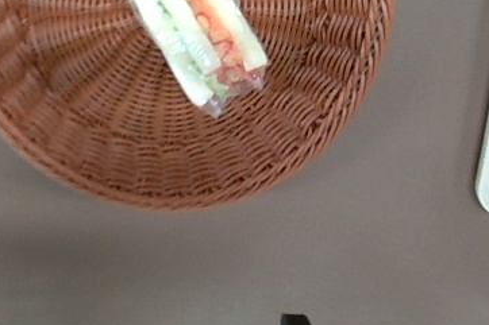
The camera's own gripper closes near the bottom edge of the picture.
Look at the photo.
camera to the basket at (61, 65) distance pls
Round it. Use a full sentence. -> The depth of the basket is 0.40 m.
How do I reposition the tool tip sideways and up or down so it's aimed at the basket? Round it. Use a full sentence. -> The gripper is lined up with the basket once it moves 0.07 m left and 0.08 m up.
